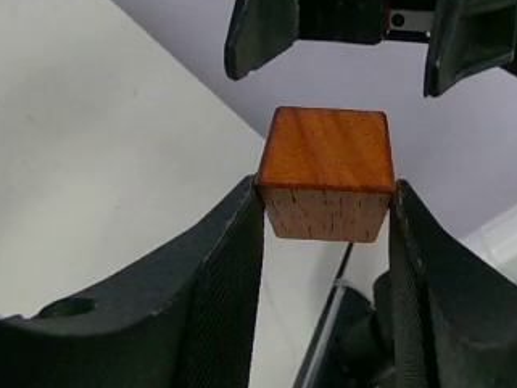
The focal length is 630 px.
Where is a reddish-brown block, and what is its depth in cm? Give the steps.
Position in the image: (327, 177)
Edge pixels: (259, 171), (394, 178)
Apparent size = √((394 − 259)² + (178 − 171)²) = 135 px
True size ≈ 3.0 cm
Distance from the camera = focal length × true size ÷ apparent size = 630 × 3.0 ÷ 135 = 14.0 cm
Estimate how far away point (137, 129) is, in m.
0.740
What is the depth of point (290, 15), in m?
0.275
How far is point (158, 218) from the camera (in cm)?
67.1
